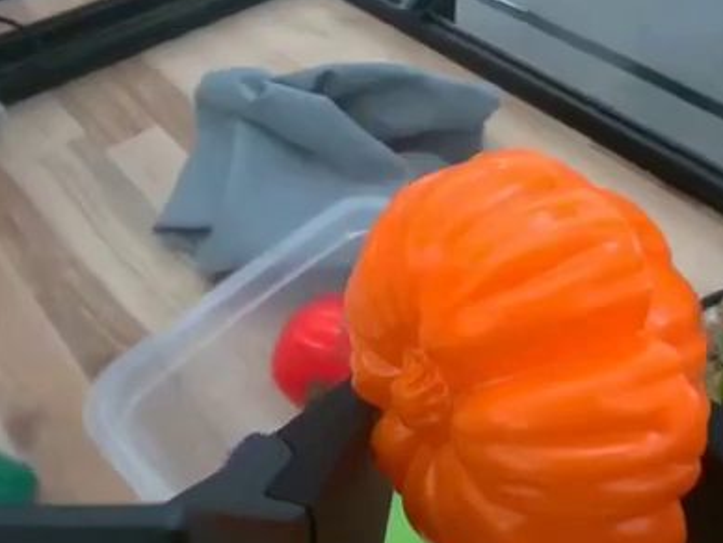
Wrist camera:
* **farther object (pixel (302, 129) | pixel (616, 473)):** pixel (302, 129)
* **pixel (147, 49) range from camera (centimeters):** 55.8
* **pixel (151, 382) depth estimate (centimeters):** 26.6
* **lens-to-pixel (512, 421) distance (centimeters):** 6.4
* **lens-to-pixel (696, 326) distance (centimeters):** 7.0
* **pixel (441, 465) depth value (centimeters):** 7.2
